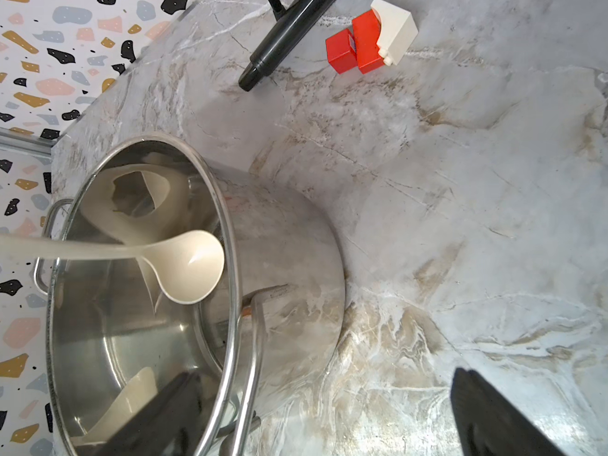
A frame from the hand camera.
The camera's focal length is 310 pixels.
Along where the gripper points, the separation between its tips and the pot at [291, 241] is 6.2 in.
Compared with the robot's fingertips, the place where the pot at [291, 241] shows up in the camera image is higher.
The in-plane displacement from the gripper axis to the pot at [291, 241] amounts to 1.3 in to the left and 2.0 in down.
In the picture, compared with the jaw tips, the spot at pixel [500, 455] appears lower.
